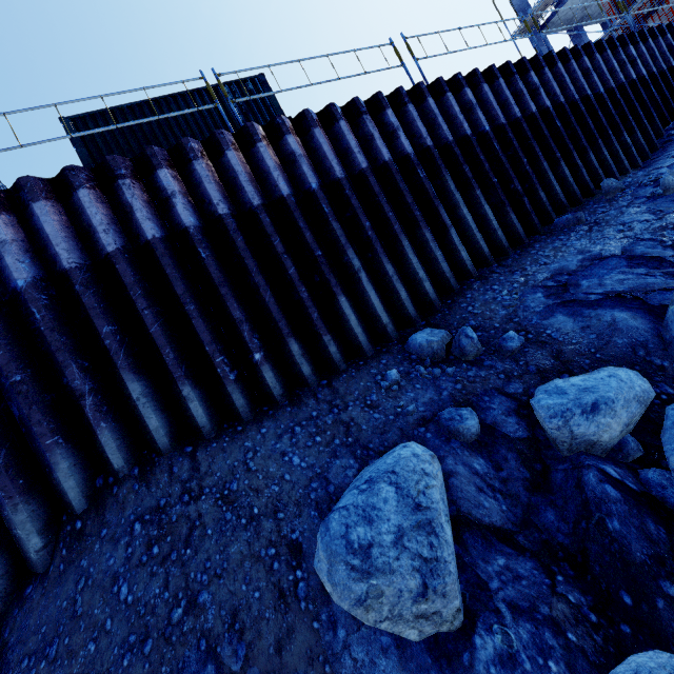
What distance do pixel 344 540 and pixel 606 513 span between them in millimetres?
1934

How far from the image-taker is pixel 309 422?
167 inches

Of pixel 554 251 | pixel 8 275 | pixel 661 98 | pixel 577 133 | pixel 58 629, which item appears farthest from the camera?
pixel 661 98

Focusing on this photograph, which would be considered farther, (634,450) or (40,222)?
(40,222)

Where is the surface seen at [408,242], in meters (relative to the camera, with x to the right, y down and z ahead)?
(1.20, -1.59, 5.67)

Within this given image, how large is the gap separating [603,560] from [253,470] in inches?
125

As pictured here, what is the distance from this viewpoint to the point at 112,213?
448 centimetres

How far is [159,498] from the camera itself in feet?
12.2

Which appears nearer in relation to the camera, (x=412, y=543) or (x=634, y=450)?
(x=412, y=543)

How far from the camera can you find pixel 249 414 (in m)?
4.47

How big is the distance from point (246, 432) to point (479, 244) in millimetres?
5095

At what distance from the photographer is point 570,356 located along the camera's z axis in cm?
383

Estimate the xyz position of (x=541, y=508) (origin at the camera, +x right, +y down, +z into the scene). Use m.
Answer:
(1.76, 1.47, 2.90)

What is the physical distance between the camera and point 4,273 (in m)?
3.98

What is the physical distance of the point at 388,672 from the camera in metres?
2.34

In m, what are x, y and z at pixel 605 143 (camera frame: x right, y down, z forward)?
(6.29, -4.53, 7.91)

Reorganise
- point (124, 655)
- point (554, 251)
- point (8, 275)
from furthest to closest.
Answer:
point (554, 251)
point (8, 275)
point (124, 655)

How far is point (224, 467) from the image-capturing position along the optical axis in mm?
3900

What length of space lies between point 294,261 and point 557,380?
3663mm

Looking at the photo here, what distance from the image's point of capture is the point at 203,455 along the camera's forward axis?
407 centimetres

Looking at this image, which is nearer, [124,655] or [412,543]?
[412,543]

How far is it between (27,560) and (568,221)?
30.6 ft

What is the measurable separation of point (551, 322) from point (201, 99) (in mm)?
11605
